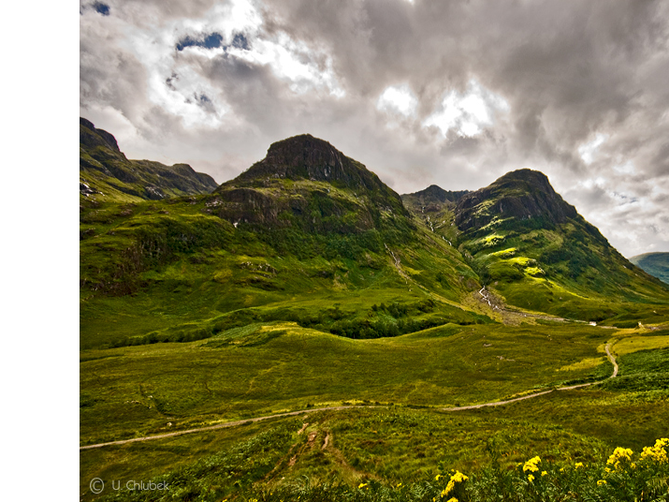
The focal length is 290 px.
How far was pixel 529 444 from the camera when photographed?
1824 cm

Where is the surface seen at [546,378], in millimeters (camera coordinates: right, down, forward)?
(35400, 21766, 44909)

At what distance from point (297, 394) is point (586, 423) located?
119ft

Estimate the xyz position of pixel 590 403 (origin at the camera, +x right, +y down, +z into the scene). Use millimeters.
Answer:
(27266, 16490, 28238)

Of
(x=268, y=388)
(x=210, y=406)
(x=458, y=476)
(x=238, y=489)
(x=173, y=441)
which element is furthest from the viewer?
(x=268, y=388)

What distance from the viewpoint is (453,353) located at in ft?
225

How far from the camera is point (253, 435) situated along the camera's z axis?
27.1 metres

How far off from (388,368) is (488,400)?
2478 centimetres

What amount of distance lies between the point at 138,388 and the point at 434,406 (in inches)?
1670

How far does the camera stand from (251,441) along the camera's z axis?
77.5 ft

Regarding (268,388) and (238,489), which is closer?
(238,489)

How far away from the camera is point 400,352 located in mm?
70592

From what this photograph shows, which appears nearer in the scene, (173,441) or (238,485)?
(238,485)

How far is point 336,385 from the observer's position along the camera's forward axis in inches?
1944

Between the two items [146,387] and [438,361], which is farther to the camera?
[438,361]

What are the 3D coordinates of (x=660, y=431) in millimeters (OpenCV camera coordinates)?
(23875, 13444, 18994)

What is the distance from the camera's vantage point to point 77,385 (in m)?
10.1

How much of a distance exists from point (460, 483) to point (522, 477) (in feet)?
6.87

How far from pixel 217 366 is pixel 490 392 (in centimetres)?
4757

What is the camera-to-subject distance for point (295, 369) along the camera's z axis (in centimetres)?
5777

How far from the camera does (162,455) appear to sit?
998 inches

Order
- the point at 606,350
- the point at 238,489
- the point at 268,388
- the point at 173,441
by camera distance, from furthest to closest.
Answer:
the point at 606,350 > the point at 268,388 > the point at 173,441 > the point at 238,489

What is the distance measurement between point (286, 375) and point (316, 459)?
37894mm
